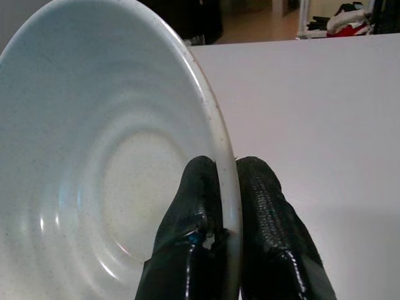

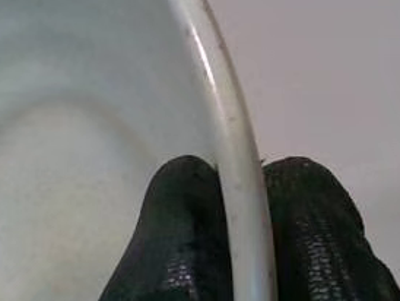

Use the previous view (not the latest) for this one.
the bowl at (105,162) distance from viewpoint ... 14.1 centimeters
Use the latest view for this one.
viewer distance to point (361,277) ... 6.5 centimeters
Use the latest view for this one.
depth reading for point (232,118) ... 7.0 centimeters
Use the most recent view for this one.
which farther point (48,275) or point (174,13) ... point (48,275)
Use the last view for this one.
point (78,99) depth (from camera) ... 12.6 centimeters
